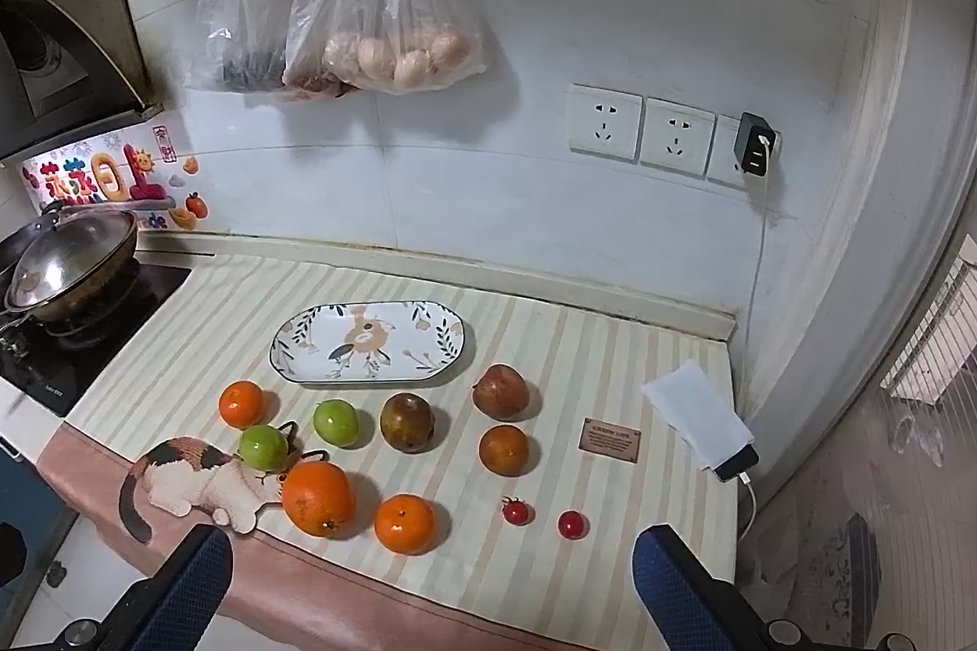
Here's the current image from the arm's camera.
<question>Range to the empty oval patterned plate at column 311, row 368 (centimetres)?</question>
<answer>About 65.7 centimetres.</answer>
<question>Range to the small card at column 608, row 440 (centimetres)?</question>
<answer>About 55.1 centimetres.</answer>
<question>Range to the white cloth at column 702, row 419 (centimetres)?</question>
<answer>About 53.9 centimetres.</answer>
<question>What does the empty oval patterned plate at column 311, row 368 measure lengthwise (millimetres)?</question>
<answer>About 281 millimetres.</answer>
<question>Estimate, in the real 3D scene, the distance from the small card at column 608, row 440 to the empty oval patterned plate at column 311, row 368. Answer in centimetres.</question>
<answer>About 40.2 centimetres.</answer>
